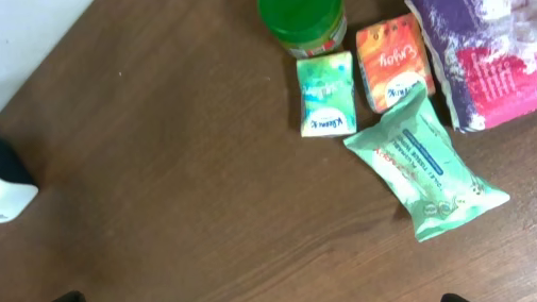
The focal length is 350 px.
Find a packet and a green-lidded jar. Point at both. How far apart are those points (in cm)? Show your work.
Packet: pixel (404, 146), depth ≈ 29.5 cm
Green-lidded jar: pixel (305, 20), depth ≈ 27.0 cm
Difference across the image ≈ 13.0 cm
Depth difference = 29.5 − 27.0 = 2.5 cm
Straight-line distance = √(difference across the image² + depth difference²) = √(13.0² + 2.5²) = 13.2 cm
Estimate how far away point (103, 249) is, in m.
0.46
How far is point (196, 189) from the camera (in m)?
0.41
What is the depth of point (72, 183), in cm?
47.2
